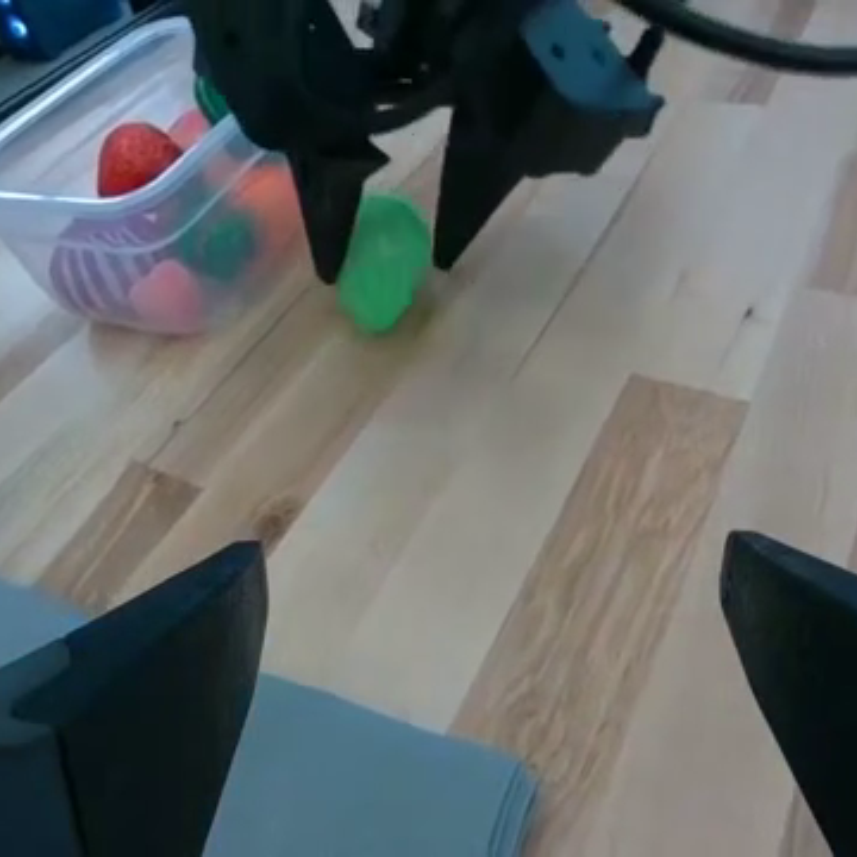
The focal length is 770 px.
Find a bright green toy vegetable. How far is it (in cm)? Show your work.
Pixel: (384, 258)
Edges: (366, 333), (405, 198)
Apparent size = sqrt((405 - 366)^2 + (333 - 198)^2) = 141 px
True size ≈ 6.2 cm
Distance = focal length * true size / apparent size = 770 * 6.2 / 141 = 33.9 cm
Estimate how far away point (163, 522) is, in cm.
30.1
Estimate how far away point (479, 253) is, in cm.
38.5
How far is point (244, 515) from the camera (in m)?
0.297
